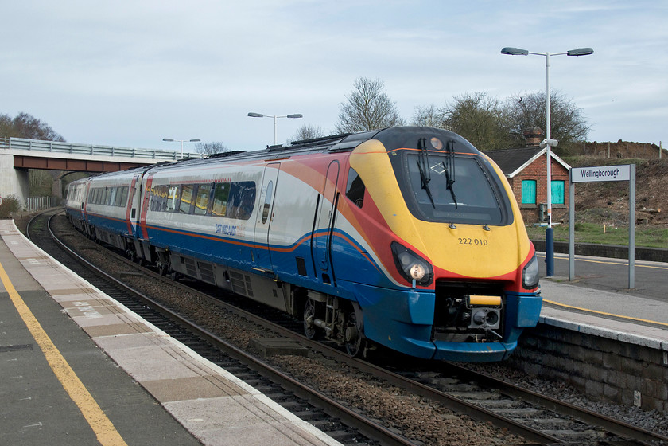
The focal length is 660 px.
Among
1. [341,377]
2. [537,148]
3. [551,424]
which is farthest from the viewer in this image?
[537,148]

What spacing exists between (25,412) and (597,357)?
612 centimetres

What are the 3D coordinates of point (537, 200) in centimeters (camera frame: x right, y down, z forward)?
(1055, -117, 3409)

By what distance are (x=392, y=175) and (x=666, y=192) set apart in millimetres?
36013

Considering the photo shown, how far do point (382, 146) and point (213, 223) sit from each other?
586cm

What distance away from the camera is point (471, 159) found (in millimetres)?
8570

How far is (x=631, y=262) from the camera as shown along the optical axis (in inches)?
506

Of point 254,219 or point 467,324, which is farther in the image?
point 254,219

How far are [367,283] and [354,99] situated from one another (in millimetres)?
41311

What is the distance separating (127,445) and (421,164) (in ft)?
15.6

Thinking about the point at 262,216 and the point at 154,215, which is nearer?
the point at 262,216

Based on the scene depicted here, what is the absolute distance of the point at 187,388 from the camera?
257 inches

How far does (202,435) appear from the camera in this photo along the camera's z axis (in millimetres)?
5258

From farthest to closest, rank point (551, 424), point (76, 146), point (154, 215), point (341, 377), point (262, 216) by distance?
point (76, 146), point (154, 215), point (262, 216), point (341, 377), point (551, 424)

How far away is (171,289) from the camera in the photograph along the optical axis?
1582cm

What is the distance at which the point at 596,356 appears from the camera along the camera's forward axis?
7.72m

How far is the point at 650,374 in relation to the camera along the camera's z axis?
699 centimetres

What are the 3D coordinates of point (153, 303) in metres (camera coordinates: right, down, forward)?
(-3.64, 1.63, 13.30)

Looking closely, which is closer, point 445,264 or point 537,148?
point 445,264

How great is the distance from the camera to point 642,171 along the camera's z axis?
4291cm

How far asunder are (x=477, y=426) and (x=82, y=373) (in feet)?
13.8

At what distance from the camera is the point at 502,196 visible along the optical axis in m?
8.31

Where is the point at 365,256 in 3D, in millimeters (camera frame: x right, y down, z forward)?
(366, 384, 7676)
